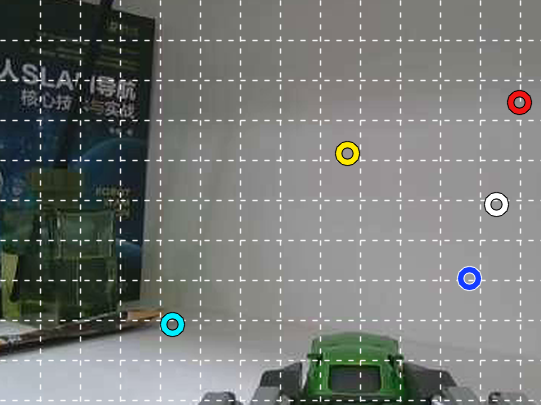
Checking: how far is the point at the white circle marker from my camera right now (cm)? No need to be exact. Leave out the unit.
36
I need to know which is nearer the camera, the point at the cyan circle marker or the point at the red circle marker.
point at the red circle marker
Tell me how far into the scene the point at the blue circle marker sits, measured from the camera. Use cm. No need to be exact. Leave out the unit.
37
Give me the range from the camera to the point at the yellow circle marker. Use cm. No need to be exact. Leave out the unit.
42
